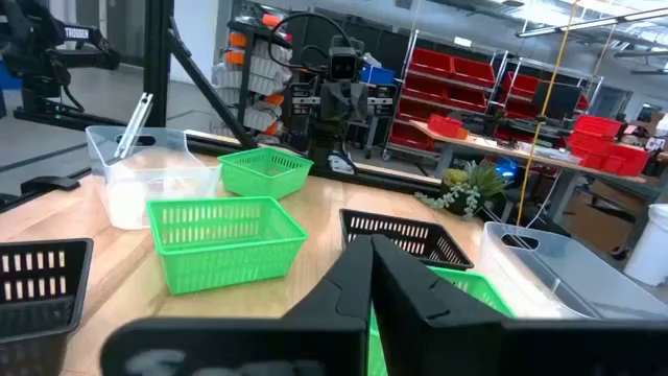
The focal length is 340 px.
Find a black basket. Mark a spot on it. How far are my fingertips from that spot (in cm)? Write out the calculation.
Where the fingertips would meet: at (368, 247), depth ≈ 10.9 cm
Black basket: at (421, 238), depth ≈ 48.7 cm
Forward = object depth - fingertip depth = 48.7 - 10.9 = 37.8 cm
Right of the fingertips ≈ 11.2 cm
Down from the fingertips ≈ 5.2 cm
Distance = √(forward² + right² + down²) = √(37.8² + 11.2² + 5.2²) = 39.8 cm
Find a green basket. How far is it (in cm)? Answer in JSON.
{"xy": [240, 229], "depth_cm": 43.3}
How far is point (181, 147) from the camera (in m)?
0.604
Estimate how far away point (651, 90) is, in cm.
425.6
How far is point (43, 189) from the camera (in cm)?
45.9
